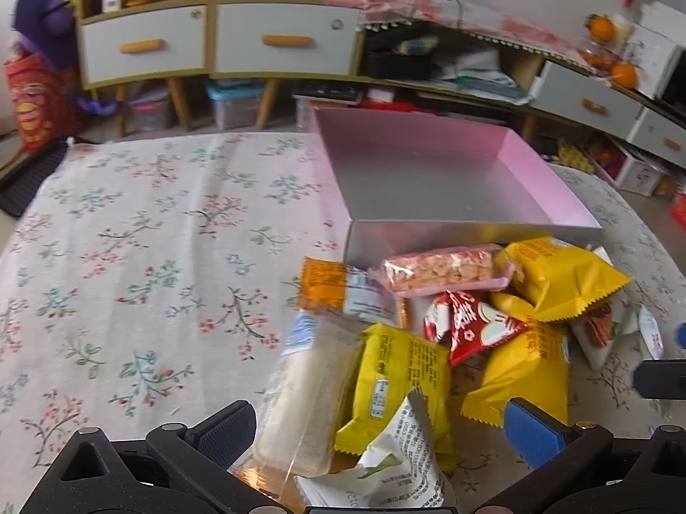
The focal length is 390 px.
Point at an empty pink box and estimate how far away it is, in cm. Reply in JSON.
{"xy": [553, 180], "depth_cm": 37.0}
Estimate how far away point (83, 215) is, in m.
0.263
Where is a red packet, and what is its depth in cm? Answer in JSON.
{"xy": [465, 327], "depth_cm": 22.1}
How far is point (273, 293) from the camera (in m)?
0.254
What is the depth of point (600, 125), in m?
1.050
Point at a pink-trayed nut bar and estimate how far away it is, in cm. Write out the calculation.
Location: (444, 268)
Edges: (443, 248), (447, 291)
Size in the image = sqrt((447 - 443)**2 + (291 - 248)**2) = 43 px
True size ~ 2.7 cm
Depth = focal length * true size / size in the image = 390 * 2.7 / 43 = 24.5 cm
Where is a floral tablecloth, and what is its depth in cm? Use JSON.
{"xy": [123, 263], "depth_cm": 24.3}
